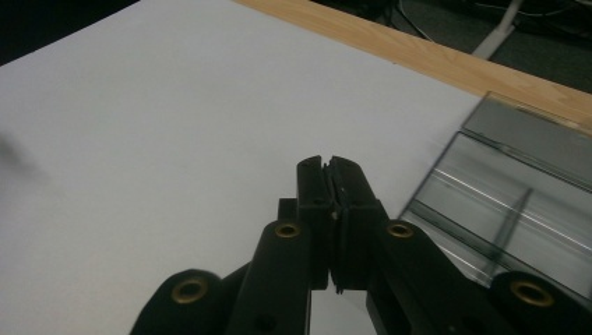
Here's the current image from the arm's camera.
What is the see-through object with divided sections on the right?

It is a clear plastic container with compartments.

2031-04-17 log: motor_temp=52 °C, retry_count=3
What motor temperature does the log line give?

52 °C

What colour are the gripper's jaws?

The gripper's jaws are black.

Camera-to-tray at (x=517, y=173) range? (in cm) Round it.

That's 25 centimeters.

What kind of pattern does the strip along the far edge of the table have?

A light wood grain

